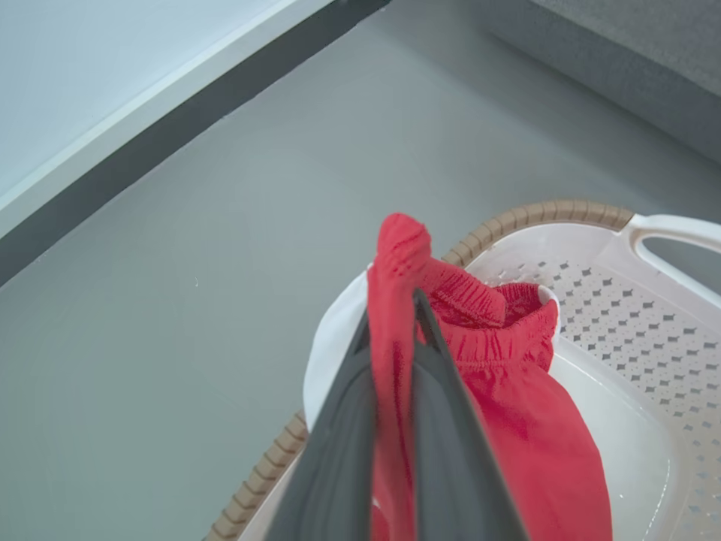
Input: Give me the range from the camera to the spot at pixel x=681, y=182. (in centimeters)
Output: 32.3 cm
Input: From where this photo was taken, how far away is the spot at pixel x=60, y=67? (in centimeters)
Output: 33.5 cm
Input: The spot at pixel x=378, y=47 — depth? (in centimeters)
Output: 45.6 cm
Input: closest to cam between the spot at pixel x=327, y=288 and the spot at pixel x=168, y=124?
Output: the spot at pixel x=327, y=288
